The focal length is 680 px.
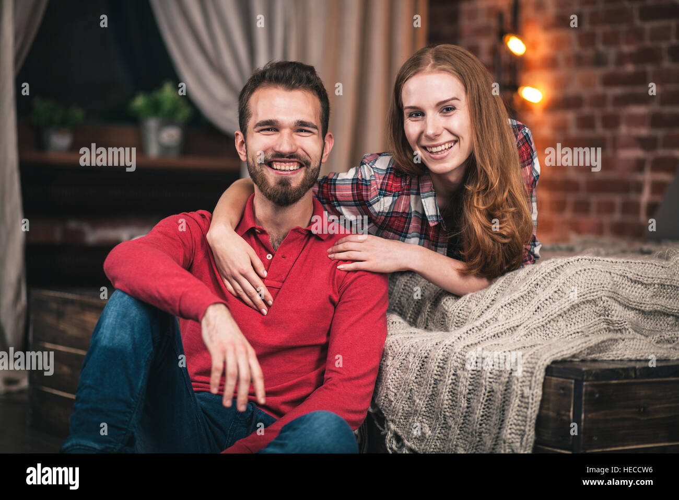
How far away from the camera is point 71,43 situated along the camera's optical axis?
346 centimetres

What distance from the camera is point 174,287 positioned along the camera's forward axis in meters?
1.19

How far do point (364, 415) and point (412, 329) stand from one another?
26 centimetres

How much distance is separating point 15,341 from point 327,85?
73.0 inches

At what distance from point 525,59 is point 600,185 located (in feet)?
2.61

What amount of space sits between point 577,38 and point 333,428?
115 inches

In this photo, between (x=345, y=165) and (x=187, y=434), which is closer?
(x=187, y=434)

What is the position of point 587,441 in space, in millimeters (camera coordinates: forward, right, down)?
(1220, 445, 343)

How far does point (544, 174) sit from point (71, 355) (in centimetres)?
253

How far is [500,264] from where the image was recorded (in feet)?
5.19

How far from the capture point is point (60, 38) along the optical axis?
3.43 m

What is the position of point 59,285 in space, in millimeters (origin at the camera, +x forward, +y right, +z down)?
(3256, -1343, 169)

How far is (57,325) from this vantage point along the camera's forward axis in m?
2.12

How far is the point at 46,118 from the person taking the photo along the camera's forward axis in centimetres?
315

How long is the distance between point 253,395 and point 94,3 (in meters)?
2.87

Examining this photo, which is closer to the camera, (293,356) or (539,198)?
(293,356)

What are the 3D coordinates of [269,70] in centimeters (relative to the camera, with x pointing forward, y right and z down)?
(149, -15, -39)

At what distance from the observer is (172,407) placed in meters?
1.26

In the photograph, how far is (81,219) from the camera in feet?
11.0

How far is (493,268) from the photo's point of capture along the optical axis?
158cm

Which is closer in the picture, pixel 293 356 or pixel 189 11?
pixel 293 356
